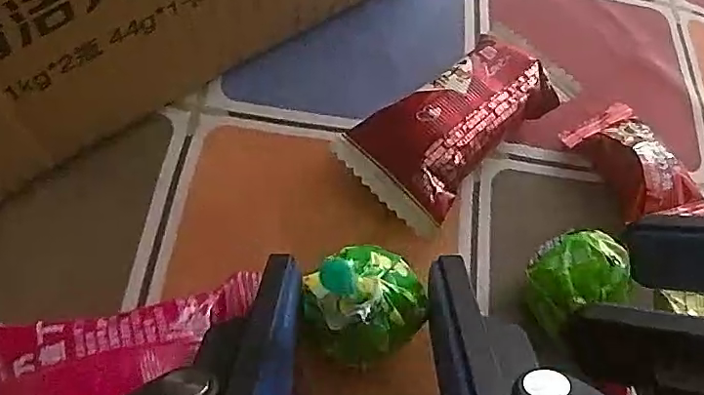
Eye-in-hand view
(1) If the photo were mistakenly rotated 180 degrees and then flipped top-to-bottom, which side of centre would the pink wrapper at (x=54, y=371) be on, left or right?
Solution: right
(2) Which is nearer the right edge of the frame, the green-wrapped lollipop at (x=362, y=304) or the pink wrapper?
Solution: the green-wrapped lollipop
